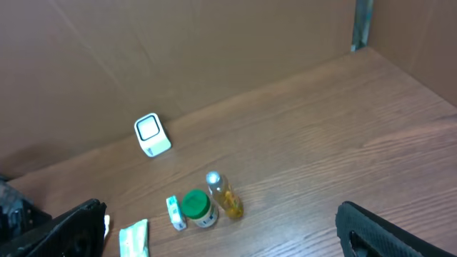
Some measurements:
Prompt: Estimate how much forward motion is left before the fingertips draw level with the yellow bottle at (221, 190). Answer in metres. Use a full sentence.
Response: Along where the gripper points, the separation between its tips and the yellow bottle at (221, 190) is 0.319 m.

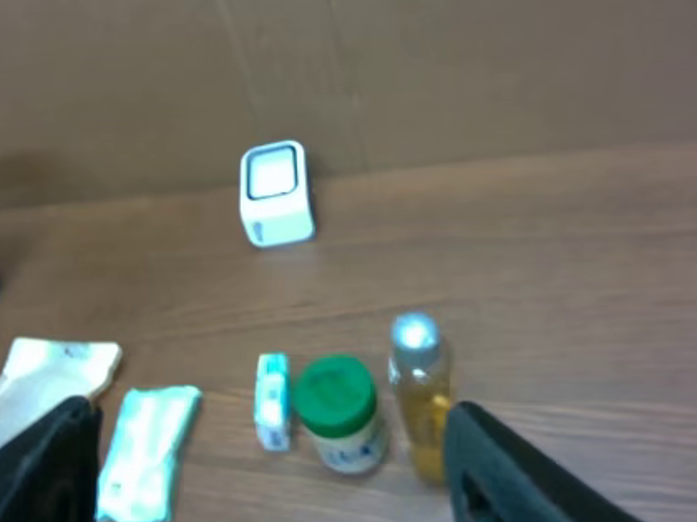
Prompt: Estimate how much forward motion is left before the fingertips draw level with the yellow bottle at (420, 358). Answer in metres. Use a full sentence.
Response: Along where the gripper points, the separation between its tips and the yellow bottle at (420, 358) is 0.212 m.

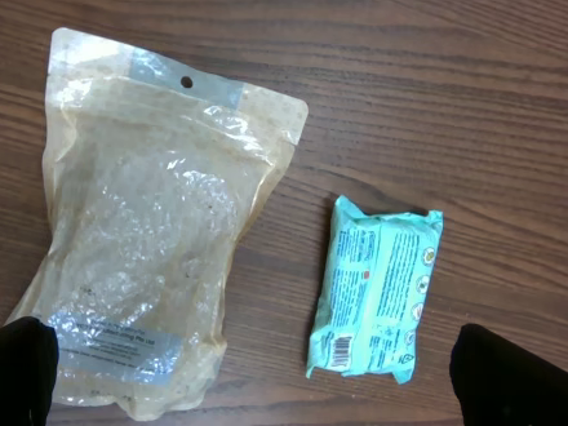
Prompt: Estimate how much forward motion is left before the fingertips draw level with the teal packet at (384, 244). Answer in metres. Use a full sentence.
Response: Along where the gripper points, the separation between its tips and the teal packet at (384, 244) is 0.162 m.

